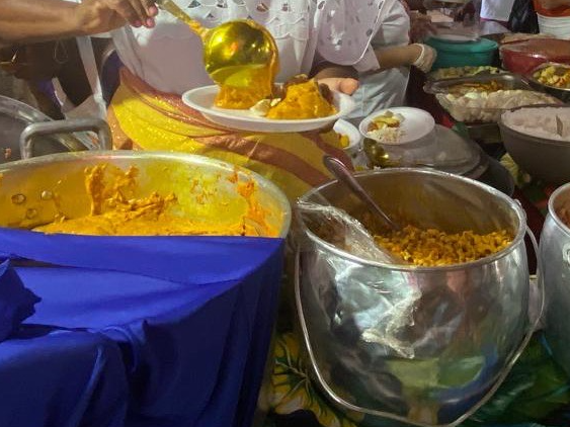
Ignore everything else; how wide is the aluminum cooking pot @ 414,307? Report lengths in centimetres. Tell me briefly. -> Best guess: 30.6 cm.
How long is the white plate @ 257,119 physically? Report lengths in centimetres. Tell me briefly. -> around 27.1 cm
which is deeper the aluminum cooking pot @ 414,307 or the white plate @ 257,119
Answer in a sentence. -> That would be the white plate.
